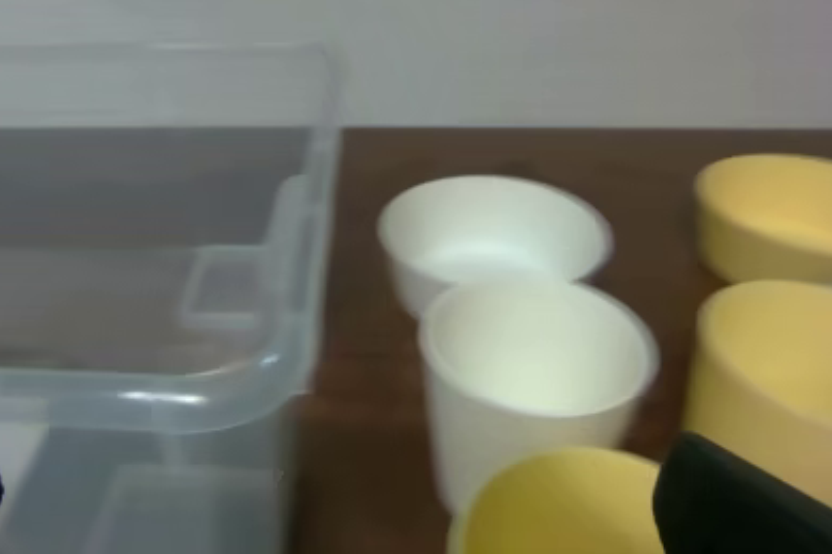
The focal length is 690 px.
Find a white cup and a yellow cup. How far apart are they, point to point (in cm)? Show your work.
White cup: pixel (538, 348), depth ≈ 27.6 cm
Yellow cup: pixel (830, 384), depth ≈ 25.4 cm
Gap in the image plane ≈ 10.3 cm
Depth gap = 27.6 - 25.4 = 2.2 cm
Total distance = √(gap in the image plane² + depth gap²) = √(10.3² + 2.2²) = 10.5 cm
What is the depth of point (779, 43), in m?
0.543
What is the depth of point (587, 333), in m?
0.263
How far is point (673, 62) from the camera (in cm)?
55.9
